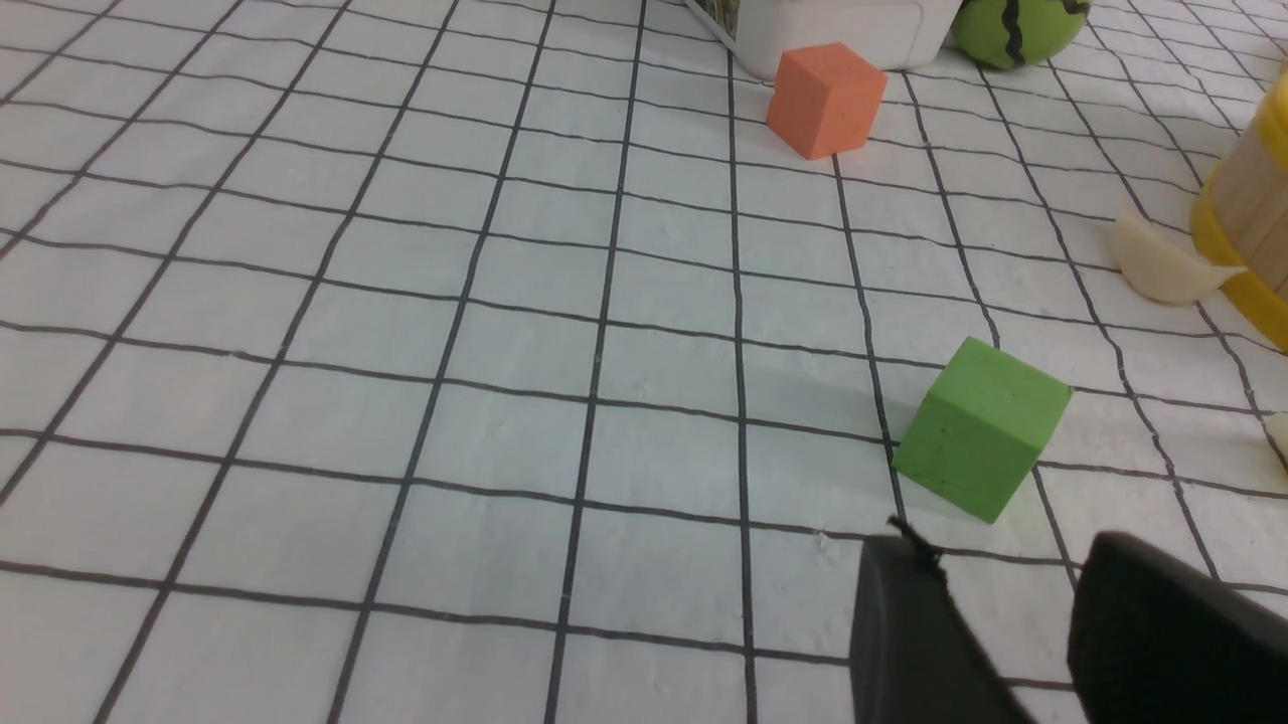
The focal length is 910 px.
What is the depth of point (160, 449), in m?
0.259
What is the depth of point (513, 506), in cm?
26.3
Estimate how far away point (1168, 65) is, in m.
0.611
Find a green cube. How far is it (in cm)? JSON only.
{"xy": [981, 427], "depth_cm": 26.6}
